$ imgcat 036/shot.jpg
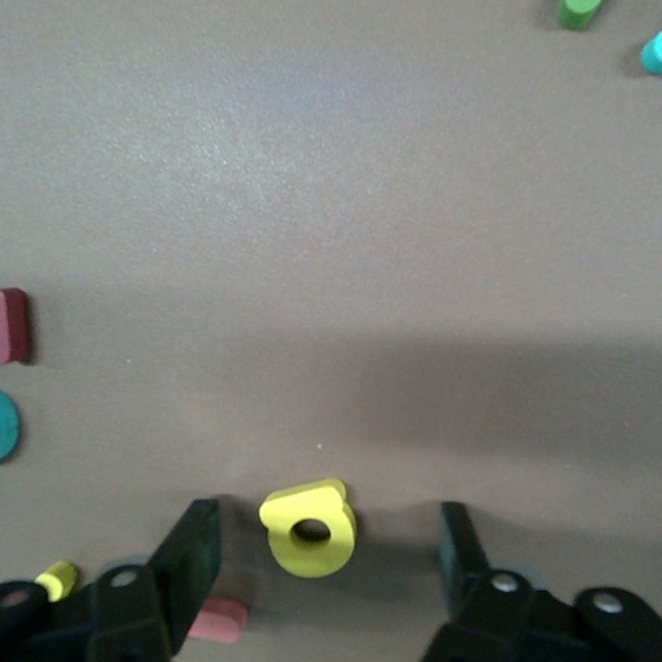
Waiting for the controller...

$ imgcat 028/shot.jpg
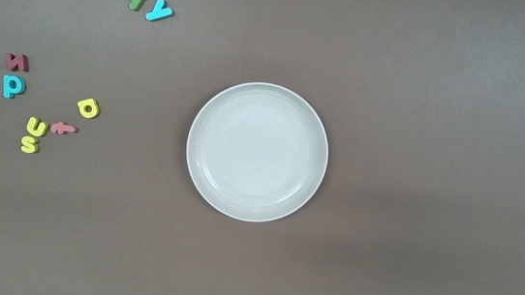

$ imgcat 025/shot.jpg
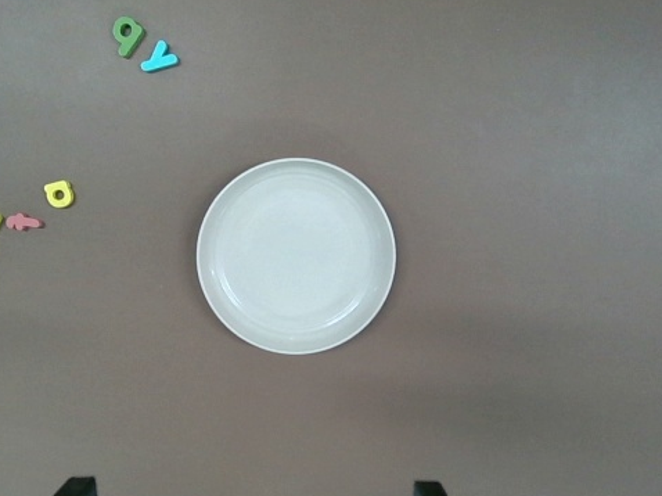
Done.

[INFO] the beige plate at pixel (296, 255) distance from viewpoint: 22 inches
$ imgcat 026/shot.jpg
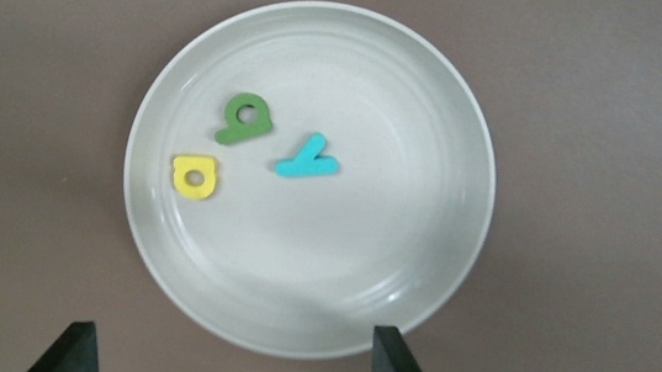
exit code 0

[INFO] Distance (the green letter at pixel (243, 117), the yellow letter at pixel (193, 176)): 2 inches
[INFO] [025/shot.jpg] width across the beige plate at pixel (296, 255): 8 inches
